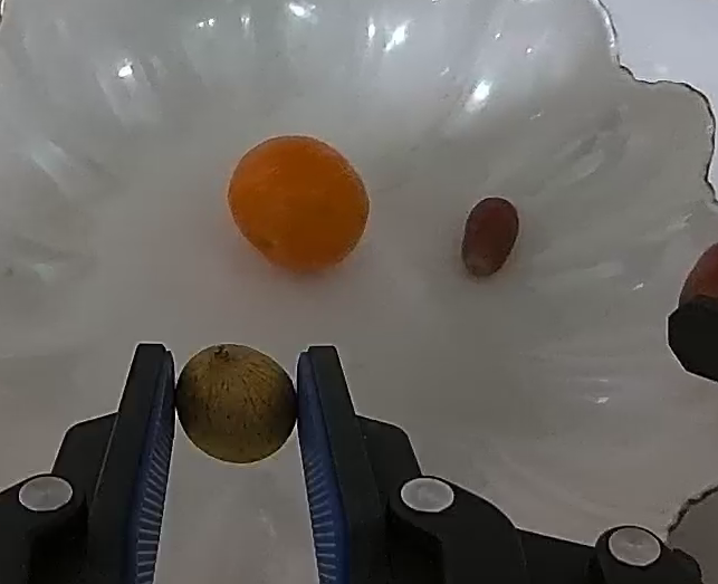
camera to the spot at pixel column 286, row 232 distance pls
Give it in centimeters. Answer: Maybe 21.3cm.
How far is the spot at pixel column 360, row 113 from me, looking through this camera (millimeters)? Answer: Somewhere near 277mm.
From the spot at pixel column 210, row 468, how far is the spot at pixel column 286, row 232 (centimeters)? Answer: About 7.6cm, straight-line.
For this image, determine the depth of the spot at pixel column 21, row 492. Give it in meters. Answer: The spot at pixel column 21, row 492 sits about 0.076m away.
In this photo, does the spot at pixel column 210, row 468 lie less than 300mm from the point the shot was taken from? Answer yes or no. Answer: yes
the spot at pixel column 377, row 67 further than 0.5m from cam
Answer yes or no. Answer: no
